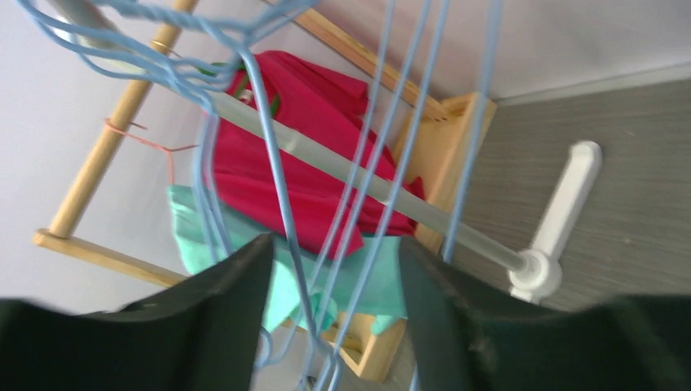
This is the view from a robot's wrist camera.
### Pick the farther one: the point at <48, 267> or the point at <18, 342>.
the point at <48, 267>

### Where along the depth axis is the point at <187, 138>, counting from the camera?
27 inches

### what's the real distance the point at <18, 342> to the point at <516, 154>
25 inches

### Quick check: how far is the point at <48, 267> from the point at <411, 226>?
26 inches

### I'd like the distance from the camera to the point at <276, 107>.
25 inches

